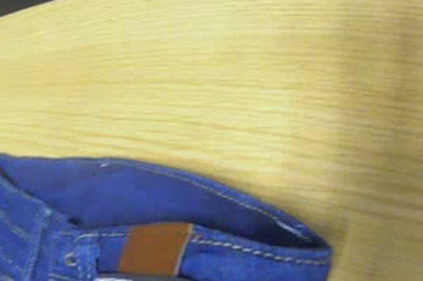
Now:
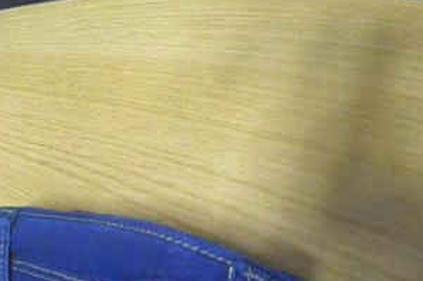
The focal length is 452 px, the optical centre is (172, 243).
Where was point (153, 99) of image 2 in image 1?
[14, 82]
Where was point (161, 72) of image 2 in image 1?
[17, 65]
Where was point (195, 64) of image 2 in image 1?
[31, 56]
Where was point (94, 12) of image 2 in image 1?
out of view
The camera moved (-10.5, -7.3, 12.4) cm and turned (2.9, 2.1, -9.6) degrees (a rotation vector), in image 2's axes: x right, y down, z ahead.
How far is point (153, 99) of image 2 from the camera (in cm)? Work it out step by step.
In image 1: (14, 82)
Lens distortion: too large to triangulate
Depth by eye ≈ 20.6 cm
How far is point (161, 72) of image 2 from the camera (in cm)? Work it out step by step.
In image 1: (17, 65)
Lens distortion: too large to triangulate
Depth by eye ≈ 20.6 cm
